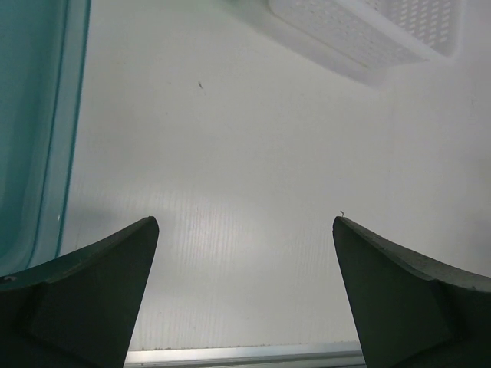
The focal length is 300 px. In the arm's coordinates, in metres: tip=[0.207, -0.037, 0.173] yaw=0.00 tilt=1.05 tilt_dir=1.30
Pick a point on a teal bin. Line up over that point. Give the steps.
Teal bin: pixel (43, 32)
Spot straight below the gripper: (163, 225)
Gap right in the image ≈ -0.112 m
Gap up in the image ≈ 0.174 m
Image right, in the arm's axes = (cos(yaw), sin(yaw)) = (cos(0.00), sin(0.00)) = (1.000, 0.000)
Image up, in the arm's axes = (-sin(yaw), cos(yaw)) = (0.000, 1.000)
Move = gap right * image right + gap up * image up = -0.112 * (1.000, 0.000) + 0.174 * (0.000, 1.000) = (-0.112, 0.174) m
New position = tip + move = (0.207, -0.037) + (-0.112, 0.174) = (0.095, 0.137) m
Length of the move = sqrt((-0.112)^2 + 0.174^2) = 0.207 m
Lined up already (within 0.02 m)? 0.207 >= 0.02, so no
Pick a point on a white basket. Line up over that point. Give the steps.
White basket: pixel (380, 34)
Spot straight below the gripper: (163, 225)
Gap right in the image ≈ 0.204 m
Gap up in the image ≈ 0.204 m
Image right, in the arm's axes = (cos(yaw), sin(yaw)) = (cos(0.00), sin(0.00)) = (1.000, 0.000)
Image up, in the arm's axes = (-sin(yaw), cos(yaw)) = (0.000, 1.000)
Move = gap right * image right + gap up * image up = 0.204 * (1.000, 0.000) + 0.204 * (0.000, 1.000) = (0.204, 0.204) m
New position = tip + move = (0.207, -0.037) + (0.204, 0.204) = (0.411, 0.167) m
Length of the move = sqrt(0.204^2 + 0.204^2) = 0.288 m
Lined up already (within 0.02 m)? 0.288 >= 0.02, so no
